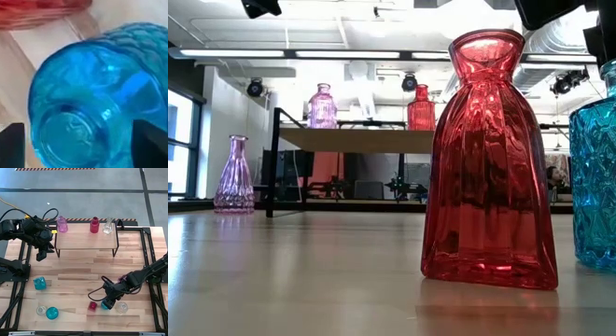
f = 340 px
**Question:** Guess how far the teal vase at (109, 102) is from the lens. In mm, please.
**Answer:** 124 mm.

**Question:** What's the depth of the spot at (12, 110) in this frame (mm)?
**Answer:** 262 mm.

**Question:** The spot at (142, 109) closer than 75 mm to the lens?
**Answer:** No.

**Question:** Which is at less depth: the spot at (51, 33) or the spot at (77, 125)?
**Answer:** The spot at (77, 125).

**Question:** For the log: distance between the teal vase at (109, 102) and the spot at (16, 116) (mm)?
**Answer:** 152 mm.

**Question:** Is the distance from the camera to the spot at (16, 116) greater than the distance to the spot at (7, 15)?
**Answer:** Yes.

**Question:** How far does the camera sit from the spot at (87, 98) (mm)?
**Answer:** 123 mm.

